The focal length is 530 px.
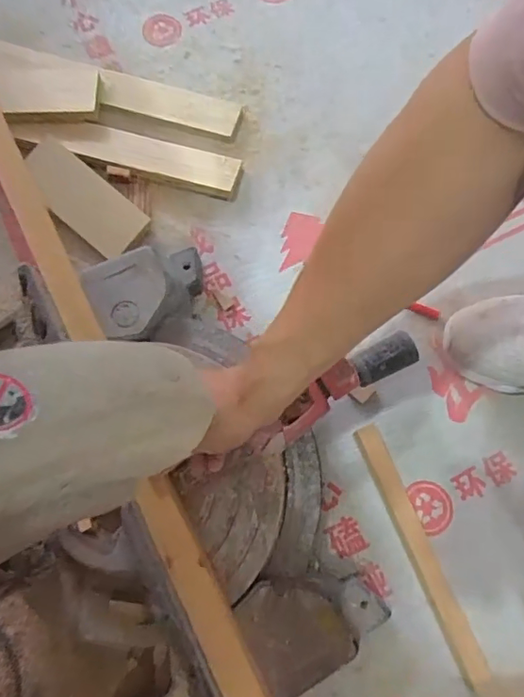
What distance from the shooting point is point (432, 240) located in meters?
0.299

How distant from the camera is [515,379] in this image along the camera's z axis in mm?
548

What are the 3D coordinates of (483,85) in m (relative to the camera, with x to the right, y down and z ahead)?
(0.107, -0.127, 0.255)

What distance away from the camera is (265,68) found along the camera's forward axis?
682mm

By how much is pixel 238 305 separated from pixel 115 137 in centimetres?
25.6

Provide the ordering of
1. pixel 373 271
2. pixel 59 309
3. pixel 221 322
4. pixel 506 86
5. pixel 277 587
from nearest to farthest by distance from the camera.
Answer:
pixel 506 86 → pixel 373 271 → pixel 277 587 → pixel 59 309 → pixel 221 322

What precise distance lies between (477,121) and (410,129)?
32 mm

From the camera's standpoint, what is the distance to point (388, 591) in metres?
0.520

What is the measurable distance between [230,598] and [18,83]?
0.623 m

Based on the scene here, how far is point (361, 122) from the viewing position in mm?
665

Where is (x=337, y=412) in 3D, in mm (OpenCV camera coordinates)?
(81, 68, 561)

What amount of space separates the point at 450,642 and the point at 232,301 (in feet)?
1.343

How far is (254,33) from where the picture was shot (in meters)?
0.692

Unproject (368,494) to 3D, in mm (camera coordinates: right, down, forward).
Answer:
(110, 151, 550)

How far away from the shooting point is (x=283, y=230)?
0.626m

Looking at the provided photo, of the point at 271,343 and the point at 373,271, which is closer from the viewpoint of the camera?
the point at 373,271

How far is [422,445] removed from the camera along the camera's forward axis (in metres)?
0.561

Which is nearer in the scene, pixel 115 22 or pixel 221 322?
pixel 221 322

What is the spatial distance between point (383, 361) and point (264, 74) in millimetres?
414

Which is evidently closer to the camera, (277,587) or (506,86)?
(506,86)

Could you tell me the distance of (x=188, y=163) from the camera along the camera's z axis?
62.6cm

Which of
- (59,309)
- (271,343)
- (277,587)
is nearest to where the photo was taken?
(271,343)

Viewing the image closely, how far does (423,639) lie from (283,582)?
16.2 cm
